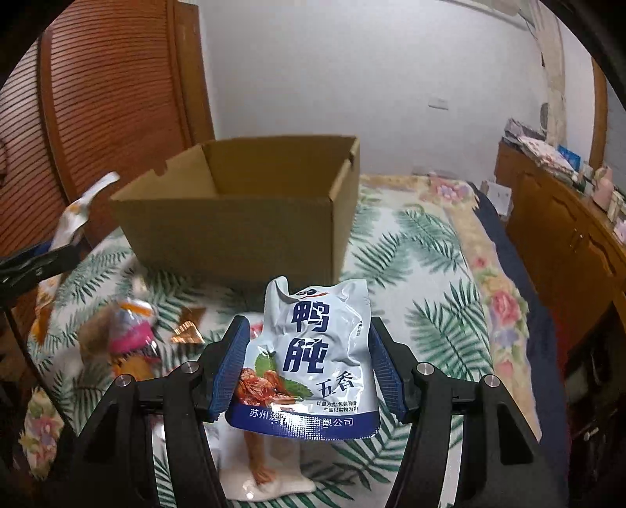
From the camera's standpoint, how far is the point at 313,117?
1.74 metres

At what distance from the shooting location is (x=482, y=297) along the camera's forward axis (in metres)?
0.54

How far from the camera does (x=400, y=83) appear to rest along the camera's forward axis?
53.84 inches

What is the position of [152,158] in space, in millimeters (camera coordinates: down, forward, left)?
(-462, 861, 700)

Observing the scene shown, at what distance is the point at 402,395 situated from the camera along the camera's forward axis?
0.214 ft

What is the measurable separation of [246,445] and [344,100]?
204.5 cm

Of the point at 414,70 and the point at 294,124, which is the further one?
the point at 294,124

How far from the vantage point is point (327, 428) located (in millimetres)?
79

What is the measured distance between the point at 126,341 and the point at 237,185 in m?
0.35

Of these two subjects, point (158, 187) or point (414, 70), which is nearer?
point (158, 187)

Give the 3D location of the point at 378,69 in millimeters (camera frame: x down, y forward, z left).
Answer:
(-1441, 1340, -541)

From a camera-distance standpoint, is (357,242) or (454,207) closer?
(357,242)

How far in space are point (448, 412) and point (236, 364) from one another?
0.08 metres

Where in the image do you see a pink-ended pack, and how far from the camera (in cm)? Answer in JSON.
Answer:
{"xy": [129, 336], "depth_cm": 19.5}

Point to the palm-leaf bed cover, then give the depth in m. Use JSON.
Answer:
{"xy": [423, 297], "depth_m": 0.248}

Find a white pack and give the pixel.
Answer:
(266, 469)

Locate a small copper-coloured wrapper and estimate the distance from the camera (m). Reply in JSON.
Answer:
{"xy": [188, 332], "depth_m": 0.208}

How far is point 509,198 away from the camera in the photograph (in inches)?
50.58

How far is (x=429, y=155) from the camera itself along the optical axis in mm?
1688

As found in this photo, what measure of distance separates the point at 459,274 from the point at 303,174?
29.5 centimetres

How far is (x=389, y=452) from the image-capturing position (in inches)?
5.19

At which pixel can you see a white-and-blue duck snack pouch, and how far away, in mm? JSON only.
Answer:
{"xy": [313, 352], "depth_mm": 101}
